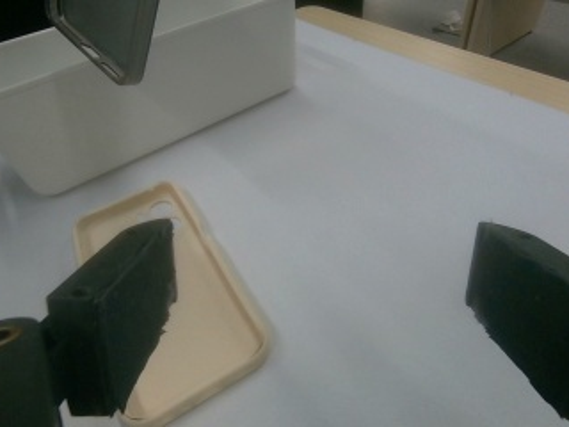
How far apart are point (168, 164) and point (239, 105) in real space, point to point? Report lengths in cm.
8.9
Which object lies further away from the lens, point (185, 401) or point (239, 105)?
point (239, 105)
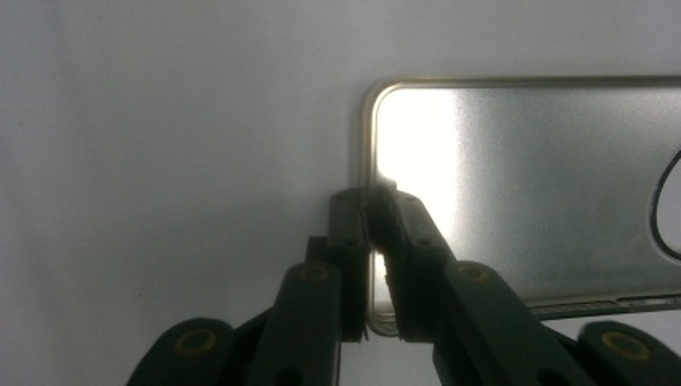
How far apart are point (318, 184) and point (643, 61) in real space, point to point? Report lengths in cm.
10.4
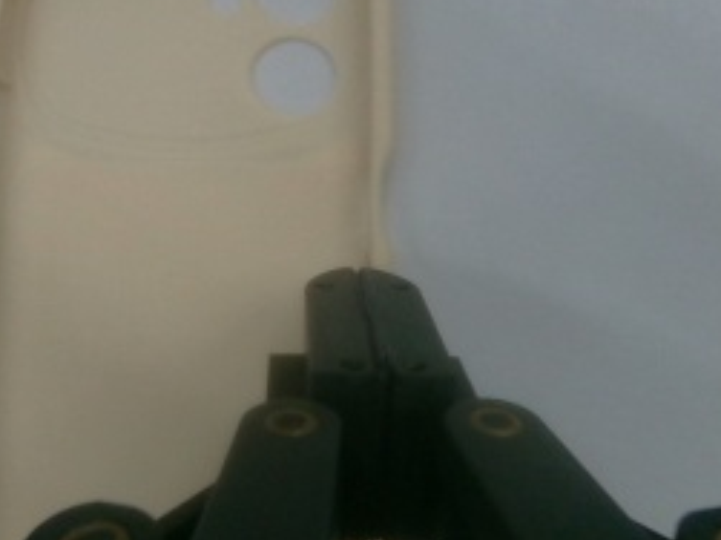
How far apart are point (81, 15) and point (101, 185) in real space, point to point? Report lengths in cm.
3.9
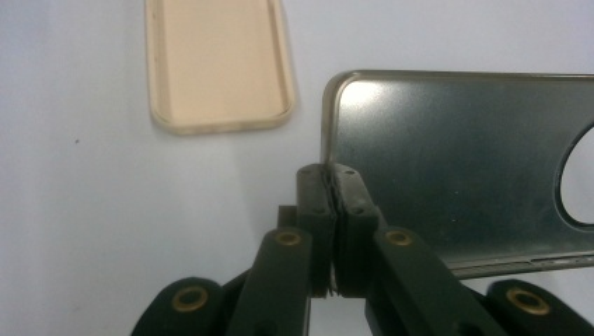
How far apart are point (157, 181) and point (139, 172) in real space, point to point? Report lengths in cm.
1.1
